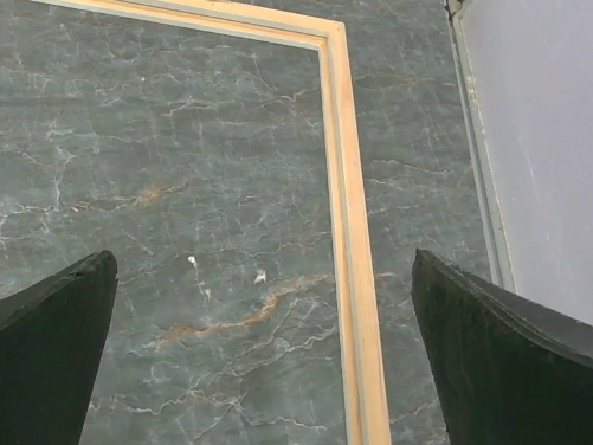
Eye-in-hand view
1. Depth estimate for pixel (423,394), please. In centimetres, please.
35.1 centimetres or so.
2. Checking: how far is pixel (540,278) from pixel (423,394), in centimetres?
About 15.7 centimetres.
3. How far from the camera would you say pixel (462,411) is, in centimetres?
It's 11.6 centimetres away.
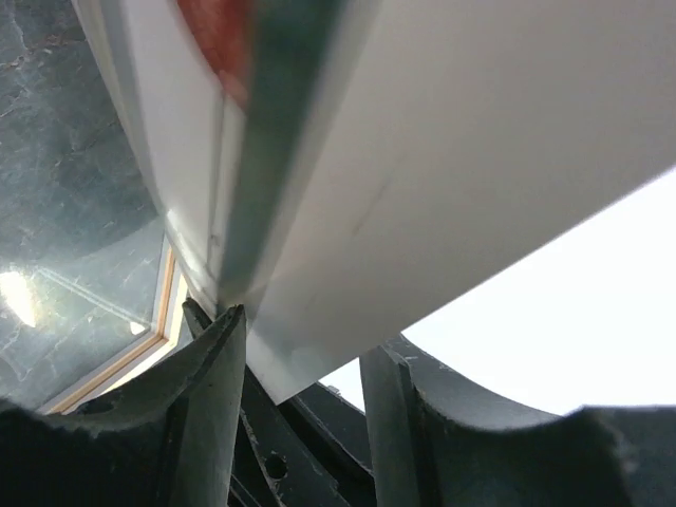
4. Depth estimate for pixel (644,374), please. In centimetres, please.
56.5 centimetres or so.
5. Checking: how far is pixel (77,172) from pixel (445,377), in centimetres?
About 26.1 centimetres.
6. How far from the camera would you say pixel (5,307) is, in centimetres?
It's 25.6 centimetres away.
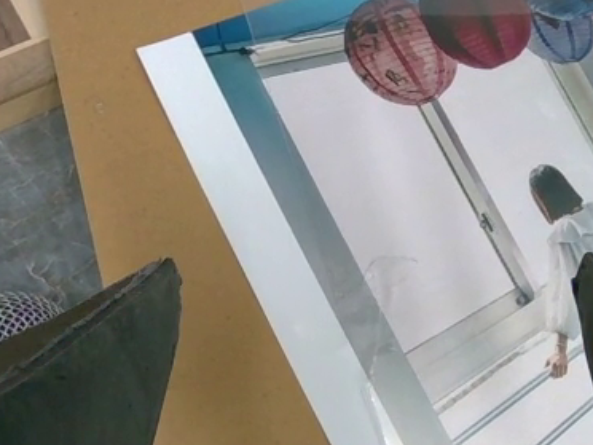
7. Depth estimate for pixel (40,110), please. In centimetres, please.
33.2 centimetres or so.
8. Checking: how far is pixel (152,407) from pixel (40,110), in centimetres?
About 23.2 centimetres.
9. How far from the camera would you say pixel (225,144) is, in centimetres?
It's 31.3 centimetres away.
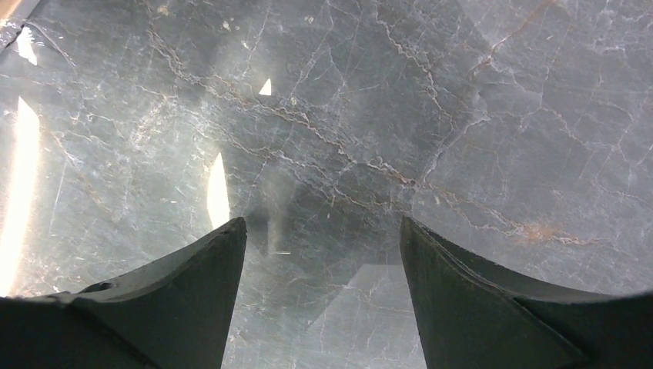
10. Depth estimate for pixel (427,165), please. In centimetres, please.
15.1 centimetres or so.
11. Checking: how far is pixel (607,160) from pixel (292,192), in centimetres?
About 14.5 centimetres.
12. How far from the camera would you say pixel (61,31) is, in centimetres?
It's 13.8 centimetres away.
